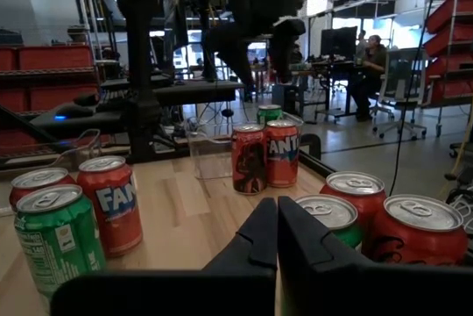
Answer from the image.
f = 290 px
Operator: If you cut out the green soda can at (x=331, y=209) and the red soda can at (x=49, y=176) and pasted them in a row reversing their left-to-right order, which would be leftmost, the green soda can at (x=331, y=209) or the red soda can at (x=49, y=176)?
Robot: the green soda can
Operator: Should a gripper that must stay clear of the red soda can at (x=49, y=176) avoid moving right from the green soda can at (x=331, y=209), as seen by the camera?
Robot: no
